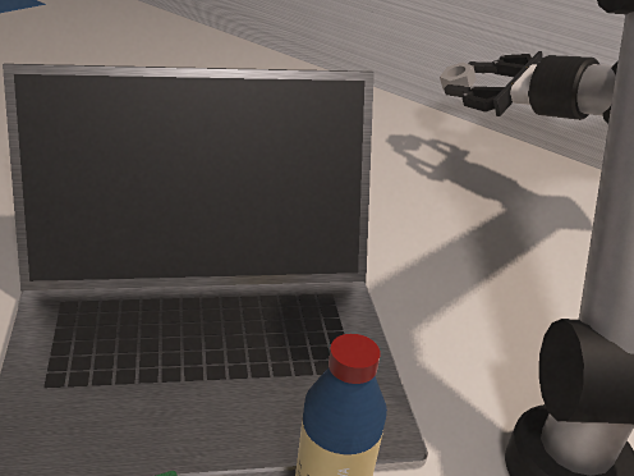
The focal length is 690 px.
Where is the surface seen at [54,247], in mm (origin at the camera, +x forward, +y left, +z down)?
(647, 251, 9)

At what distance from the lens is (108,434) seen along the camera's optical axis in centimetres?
51.7

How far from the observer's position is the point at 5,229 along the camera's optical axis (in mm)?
750

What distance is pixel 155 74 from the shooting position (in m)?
0.638

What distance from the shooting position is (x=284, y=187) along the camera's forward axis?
2.230 feet

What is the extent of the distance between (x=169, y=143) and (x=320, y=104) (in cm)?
15.0

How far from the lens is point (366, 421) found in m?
0.415

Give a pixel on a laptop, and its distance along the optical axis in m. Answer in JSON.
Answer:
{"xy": [180, 274], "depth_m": 0.675}

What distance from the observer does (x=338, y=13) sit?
1195mm

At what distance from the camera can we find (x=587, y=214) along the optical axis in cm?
90.1

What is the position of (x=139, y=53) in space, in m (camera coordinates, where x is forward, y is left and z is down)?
(1.242, 0.319, -0.332)

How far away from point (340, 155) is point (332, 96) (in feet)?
0.187

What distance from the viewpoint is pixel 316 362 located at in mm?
605
